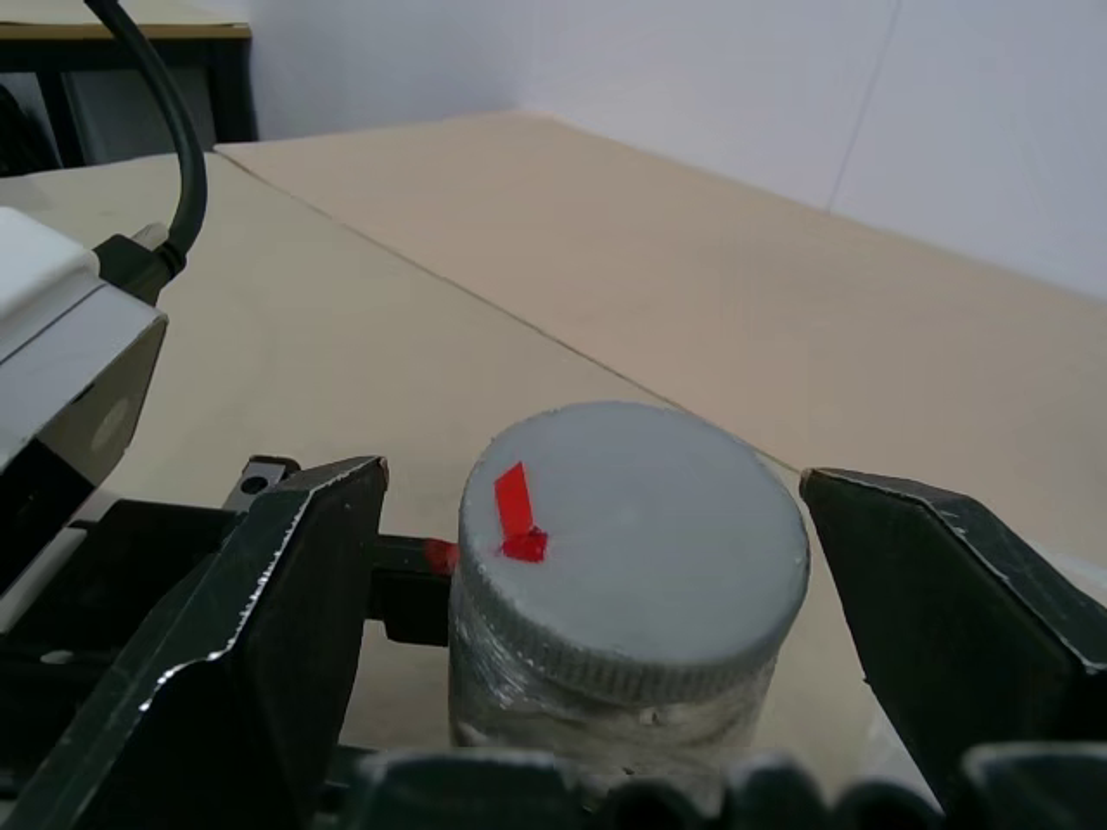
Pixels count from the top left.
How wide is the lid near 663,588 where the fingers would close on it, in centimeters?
Approximately 4.7 cm

